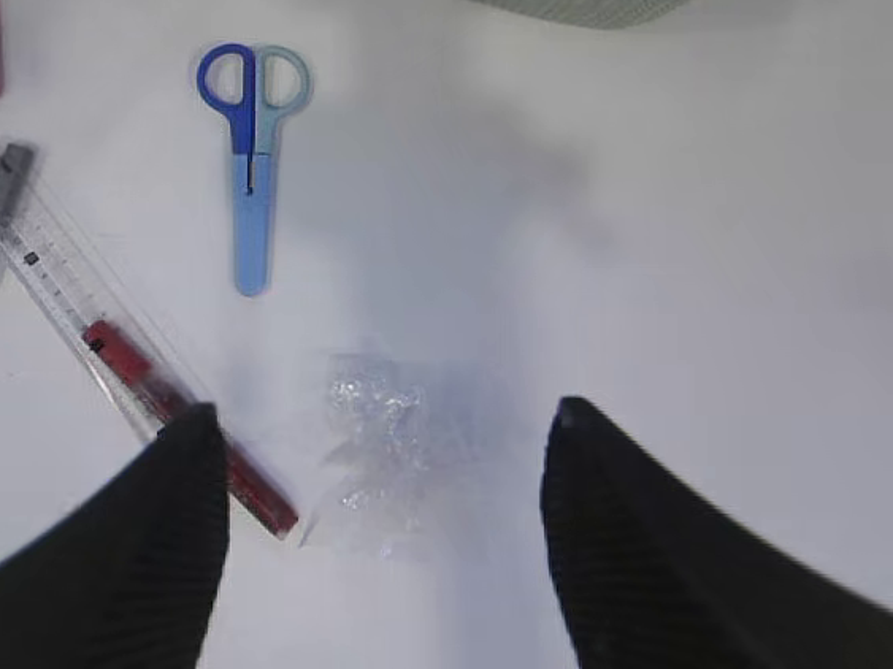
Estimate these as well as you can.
Prompt: How far off is the crumpled plastic sheet seen at column 386, row 447 from the fingertips in each gripper direction in centimetres? Roughly is fine.
Response: Looks like 1 cm right, 16 cm down and 20 cm forward.

